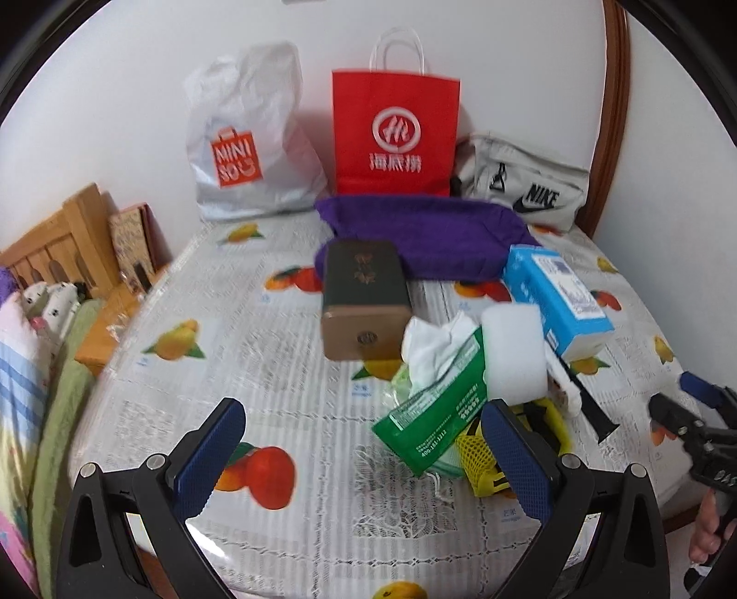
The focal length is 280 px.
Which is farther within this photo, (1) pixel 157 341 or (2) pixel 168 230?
(2) pixel 168 230

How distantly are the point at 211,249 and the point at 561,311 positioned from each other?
50.8 centimetres

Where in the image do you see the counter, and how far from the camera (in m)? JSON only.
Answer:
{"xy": [286, 369], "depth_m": 0.263}

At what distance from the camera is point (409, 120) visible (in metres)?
0.410

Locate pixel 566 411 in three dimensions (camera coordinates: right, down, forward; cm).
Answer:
(19.3, 8.7, 21.0)

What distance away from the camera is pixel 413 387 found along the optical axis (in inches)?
8.34

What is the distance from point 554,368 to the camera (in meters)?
0.230

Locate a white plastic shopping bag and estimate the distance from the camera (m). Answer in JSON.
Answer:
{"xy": [244, 138], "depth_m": 0.353}

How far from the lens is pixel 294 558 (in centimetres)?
14.5

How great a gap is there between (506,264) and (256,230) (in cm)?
40.7

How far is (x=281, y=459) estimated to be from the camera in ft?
0.662

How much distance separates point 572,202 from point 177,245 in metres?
1.052

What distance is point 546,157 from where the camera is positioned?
442 mm

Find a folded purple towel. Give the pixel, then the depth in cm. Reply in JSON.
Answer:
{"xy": [429, 240], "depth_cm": 43.2}

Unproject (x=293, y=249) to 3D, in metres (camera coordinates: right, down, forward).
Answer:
(-0.106, -0.106, 0.409)

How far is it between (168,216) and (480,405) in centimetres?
84.5

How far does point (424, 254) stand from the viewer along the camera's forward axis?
0.341m

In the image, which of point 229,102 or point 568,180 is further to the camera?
point 568,180

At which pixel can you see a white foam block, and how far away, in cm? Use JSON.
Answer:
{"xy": [516, 353], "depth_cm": 20.3}

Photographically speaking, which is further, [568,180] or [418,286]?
[568,180]

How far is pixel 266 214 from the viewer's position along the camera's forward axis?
19.35 inches
